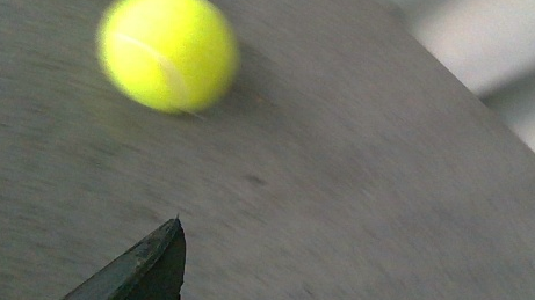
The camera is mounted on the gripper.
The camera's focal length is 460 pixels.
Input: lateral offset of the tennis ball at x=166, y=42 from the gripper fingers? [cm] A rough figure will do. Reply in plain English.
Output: For the fingers to line up with the tennis ball at x=166, y=42, the hand should shift 10 centimetres to the left.
